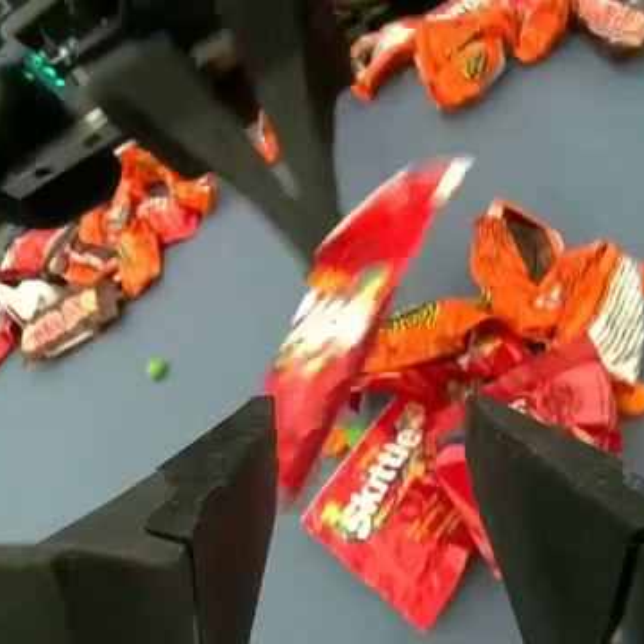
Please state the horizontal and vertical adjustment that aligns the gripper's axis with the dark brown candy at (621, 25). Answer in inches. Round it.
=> 6in to the right; 4in up
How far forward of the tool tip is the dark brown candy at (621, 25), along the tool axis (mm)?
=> 257mm
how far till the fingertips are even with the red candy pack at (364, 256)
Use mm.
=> 50mm
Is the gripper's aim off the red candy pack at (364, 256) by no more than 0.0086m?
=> no
